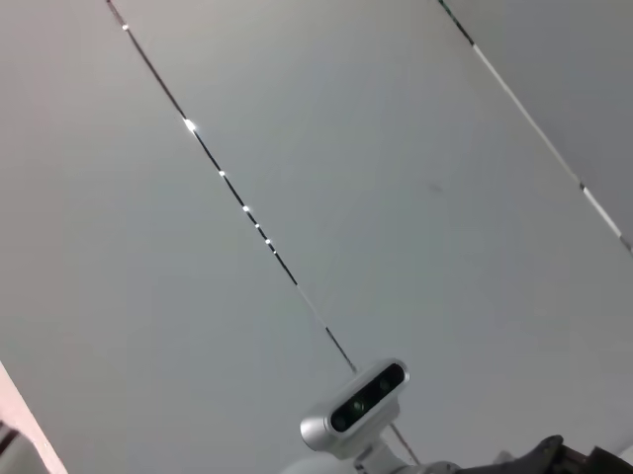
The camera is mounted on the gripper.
**Question:** Estimate how far from the lens point (489, 112) is. Use m. Digits only.
**Answer:** 0.825

**Question:** Depth reading at point (522, 356) (m)? Digits only.
**Answer:** 0.787

**Question:** How far into the scene is point (503, 33), counting from the camera (m)? Digits only.
**Answer:** 0.807

**Question:** Tell me the distance between the camera and point (207, 137). Use m. Digits only.
**Answer:** 0.820

